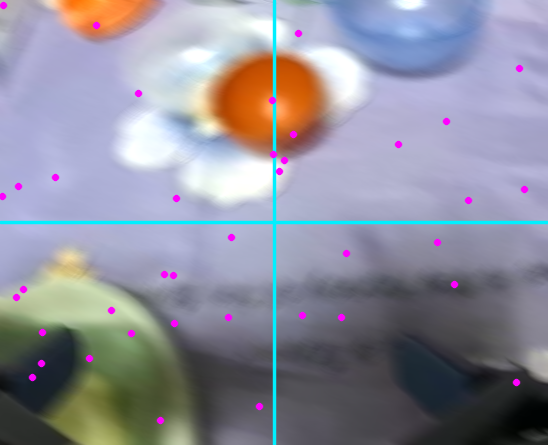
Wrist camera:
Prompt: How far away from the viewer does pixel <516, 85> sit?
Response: roughly 269 mm

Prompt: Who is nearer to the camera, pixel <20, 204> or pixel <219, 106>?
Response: pixel <219, 106>

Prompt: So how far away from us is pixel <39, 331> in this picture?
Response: roughly 238 mm

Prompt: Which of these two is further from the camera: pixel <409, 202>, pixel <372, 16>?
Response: pixel <372, 16>

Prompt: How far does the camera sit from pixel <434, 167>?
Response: roughly 253 mm

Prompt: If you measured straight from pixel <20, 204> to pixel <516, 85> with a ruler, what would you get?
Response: roughly 341 mm

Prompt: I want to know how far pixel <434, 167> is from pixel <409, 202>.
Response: roughly 27 mm

